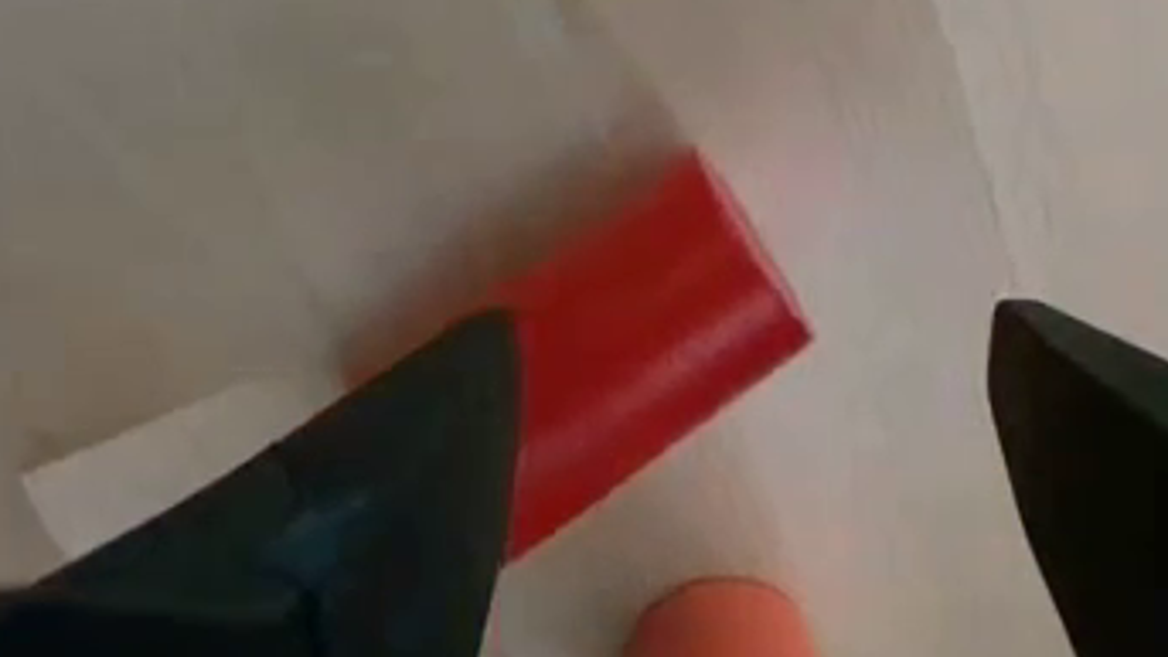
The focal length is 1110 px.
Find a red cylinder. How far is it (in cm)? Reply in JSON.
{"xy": [601, 355], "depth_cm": 13.2}
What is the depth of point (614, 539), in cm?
16.5
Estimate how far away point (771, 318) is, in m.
0.134
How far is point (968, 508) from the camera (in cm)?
17.3
